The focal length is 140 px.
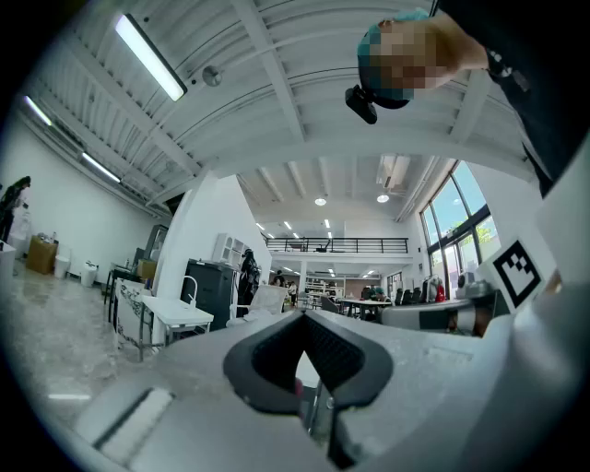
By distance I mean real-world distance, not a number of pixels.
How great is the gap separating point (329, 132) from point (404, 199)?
5771 millimetres

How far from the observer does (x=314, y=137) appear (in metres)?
1.289

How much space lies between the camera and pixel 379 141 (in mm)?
1107

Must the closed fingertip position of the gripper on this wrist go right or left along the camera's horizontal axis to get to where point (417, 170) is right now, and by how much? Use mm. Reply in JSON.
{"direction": "right", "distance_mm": 4172}

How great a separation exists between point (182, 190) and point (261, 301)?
258.6cm

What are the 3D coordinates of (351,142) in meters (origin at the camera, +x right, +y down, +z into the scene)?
(0.537, -0.999, 1.193)

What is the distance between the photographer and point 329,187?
21.208 ft

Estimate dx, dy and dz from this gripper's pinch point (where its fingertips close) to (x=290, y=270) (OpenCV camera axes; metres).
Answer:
(-0.427, 1.550, 7.160)

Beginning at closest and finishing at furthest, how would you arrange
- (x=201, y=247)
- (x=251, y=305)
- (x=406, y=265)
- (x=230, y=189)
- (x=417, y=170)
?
1. (x=251, y=305)
2. (x=201, y=247)
3. (x=230, y=189)
4. (x=417, y=170)
5. (x=406, y=265)

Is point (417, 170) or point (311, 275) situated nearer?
point (417, 170)

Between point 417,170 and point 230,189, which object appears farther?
point 417,170

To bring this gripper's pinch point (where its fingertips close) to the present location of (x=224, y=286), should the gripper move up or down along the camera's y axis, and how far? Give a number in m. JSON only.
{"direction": "down", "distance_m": 0.520}

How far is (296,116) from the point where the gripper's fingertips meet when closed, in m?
1.575

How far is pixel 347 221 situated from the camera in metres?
6.749

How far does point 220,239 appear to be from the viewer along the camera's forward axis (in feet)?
9.705

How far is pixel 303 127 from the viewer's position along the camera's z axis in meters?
1.325

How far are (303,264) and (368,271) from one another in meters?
3.366

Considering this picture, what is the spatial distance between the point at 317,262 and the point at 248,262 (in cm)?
409.0

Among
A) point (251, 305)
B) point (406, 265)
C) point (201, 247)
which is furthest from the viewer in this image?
point (406, 265)

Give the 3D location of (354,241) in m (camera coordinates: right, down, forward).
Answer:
(2.625, 0.073, 6.303)

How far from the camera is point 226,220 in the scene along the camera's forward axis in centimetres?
317.4

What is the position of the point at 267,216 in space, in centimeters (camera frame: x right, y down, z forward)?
(-178.5, -140.2, 784.6)

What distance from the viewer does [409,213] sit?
520.1 centimetres

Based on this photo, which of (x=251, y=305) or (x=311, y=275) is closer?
(x=251, y=305)

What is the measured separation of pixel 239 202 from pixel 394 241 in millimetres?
6465

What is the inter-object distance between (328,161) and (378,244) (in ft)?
13.904

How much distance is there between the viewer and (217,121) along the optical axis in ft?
4.021
